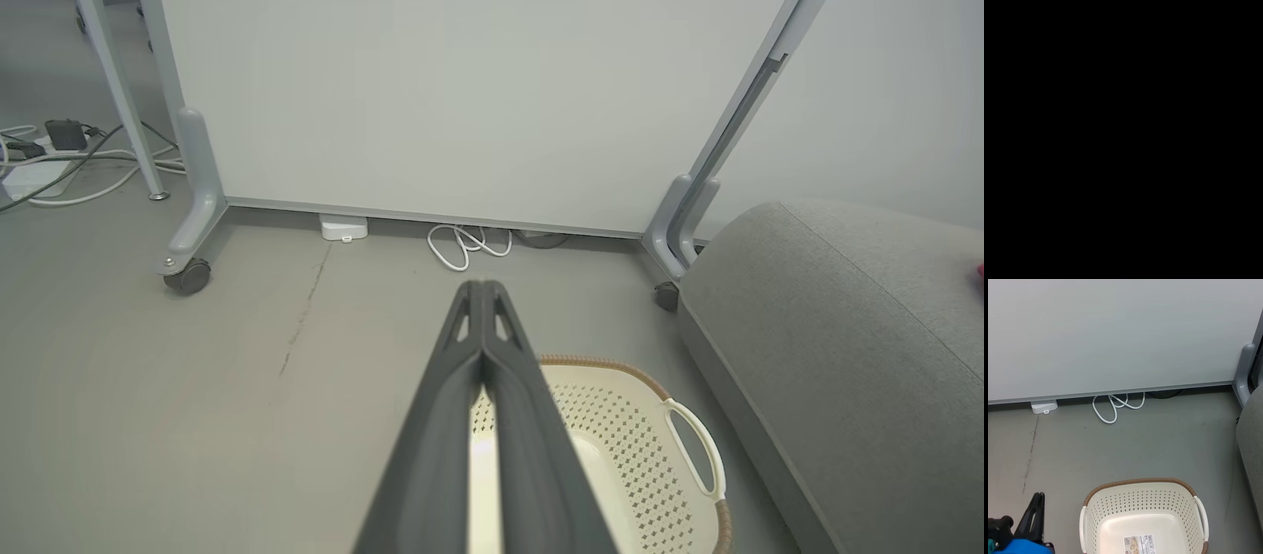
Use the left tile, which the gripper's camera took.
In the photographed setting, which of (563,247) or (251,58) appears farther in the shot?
(563,247)

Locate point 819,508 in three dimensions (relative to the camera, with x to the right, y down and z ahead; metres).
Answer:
(0.376, 0.280, 0.407)

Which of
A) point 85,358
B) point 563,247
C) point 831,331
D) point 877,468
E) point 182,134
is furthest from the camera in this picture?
point 563,247

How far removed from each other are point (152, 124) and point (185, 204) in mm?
443

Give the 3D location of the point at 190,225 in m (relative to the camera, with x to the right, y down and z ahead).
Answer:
(-0.521, -0.069, 0.632)

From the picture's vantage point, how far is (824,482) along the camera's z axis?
16.02 inches

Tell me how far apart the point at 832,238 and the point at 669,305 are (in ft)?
1.27

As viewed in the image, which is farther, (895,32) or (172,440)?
(895,32)

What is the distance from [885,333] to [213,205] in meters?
1.00

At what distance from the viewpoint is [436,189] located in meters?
0.76

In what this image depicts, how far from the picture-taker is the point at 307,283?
0.69m

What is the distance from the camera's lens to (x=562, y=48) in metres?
0.62

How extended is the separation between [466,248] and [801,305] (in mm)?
600

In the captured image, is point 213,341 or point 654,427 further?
point 213,341

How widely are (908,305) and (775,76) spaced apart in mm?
517

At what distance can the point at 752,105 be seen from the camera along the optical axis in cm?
72.7

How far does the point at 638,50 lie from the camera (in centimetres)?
63.2

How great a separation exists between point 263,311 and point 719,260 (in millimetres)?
764

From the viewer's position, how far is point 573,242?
3.168 ft

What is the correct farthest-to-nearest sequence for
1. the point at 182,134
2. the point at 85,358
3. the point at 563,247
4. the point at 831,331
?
the point at 563,247, the point at 182,134, the point at 85,358, the point at 831,331

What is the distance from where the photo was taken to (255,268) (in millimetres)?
690

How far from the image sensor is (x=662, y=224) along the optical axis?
89.7cm

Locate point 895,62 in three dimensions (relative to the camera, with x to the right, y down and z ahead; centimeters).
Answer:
(79.8, -40.2, 68.9)
